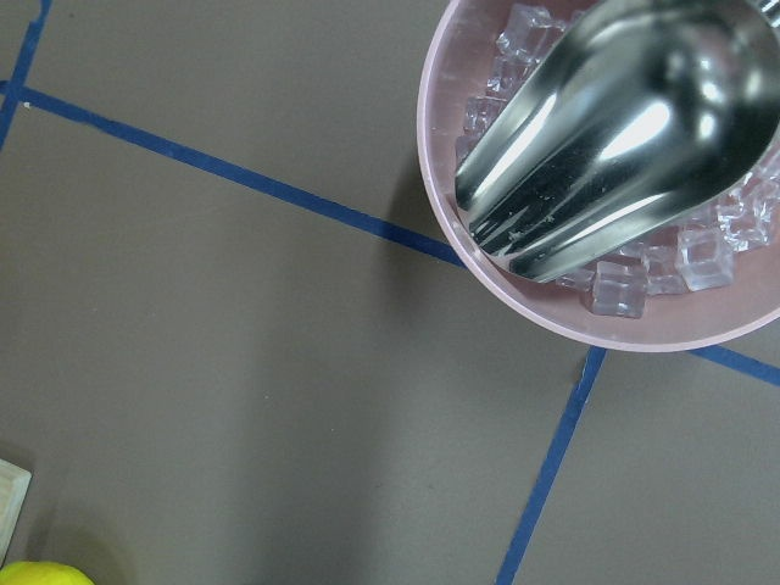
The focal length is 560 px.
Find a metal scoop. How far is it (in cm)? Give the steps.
Location: (648, 112)
Edge pixels: (575, 25), (678, 215)
Size in the image = sqrt((678 - 575)**2 + (215 - 25)**2) = 216 px
Actual size ~ 9.8 cm
Distance from the camera = focal length * actual size / size in the image = 560 * 9.8 / 216 = 25.4 cm
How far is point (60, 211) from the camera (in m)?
0.364
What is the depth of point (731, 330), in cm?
24.5
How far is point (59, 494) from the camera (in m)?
0.371
